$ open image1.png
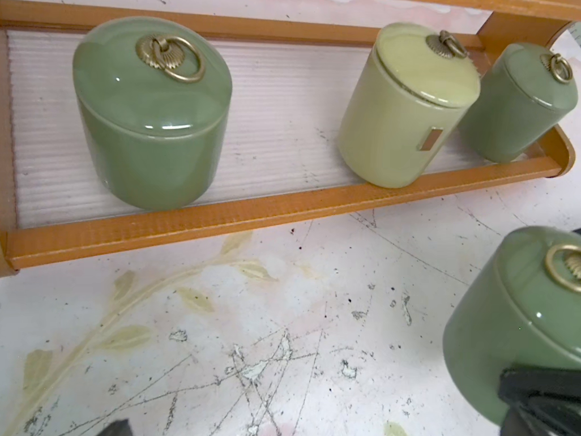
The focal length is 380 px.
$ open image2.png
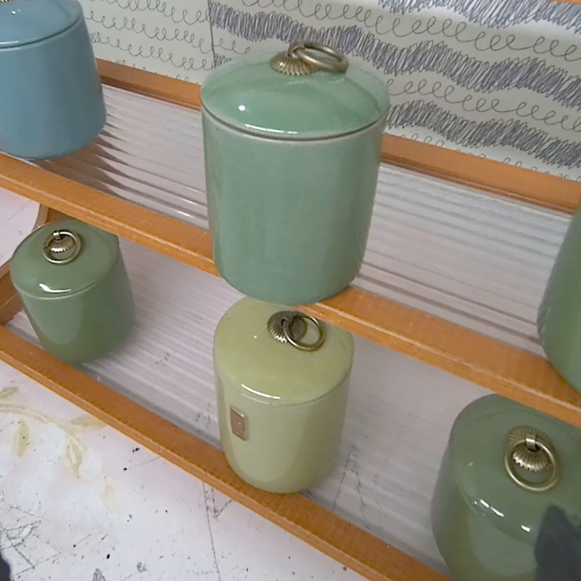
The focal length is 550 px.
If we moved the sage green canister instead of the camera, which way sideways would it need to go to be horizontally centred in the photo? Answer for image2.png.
right
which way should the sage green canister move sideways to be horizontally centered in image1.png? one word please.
right
